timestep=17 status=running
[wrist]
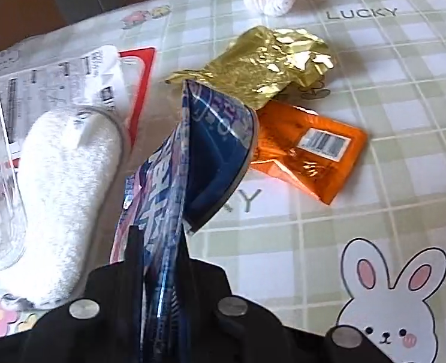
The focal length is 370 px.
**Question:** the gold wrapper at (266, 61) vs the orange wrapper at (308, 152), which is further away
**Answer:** gold wrapper

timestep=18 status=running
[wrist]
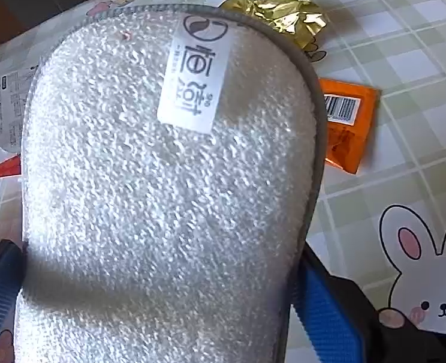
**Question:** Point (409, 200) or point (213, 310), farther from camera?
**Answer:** point (409, 200)

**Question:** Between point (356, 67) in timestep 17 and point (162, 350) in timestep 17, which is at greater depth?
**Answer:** point (356, 67) in timestep 17

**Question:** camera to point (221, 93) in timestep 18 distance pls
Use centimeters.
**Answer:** 9.1

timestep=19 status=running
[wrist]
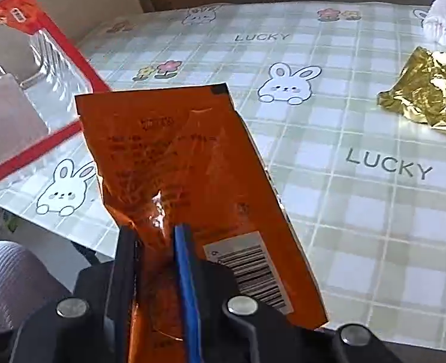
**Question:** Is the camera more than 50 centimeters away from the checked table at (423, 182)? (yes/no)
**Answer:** No.

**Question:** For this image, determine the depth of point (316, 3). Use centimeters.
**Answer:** 63.3

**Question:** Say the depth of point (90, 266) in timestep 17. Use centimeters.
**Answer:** 23.9

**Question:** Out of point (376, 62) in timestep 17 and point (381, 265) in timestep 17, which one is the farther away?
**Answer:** point (376, 62) in timestep 17

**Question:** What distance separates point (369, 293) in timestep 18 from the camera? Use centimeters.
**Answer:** 18.2

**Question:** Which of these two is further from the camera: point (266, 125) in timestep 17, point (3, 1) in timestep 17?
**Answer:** point (3, 1) in timestep 17

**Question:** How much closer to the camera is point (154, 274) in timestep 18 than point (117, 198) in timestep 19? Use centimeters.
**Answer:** 4.2

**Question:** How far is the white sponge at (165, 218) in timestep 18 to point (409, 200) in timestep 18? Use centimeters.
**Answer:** 16.9

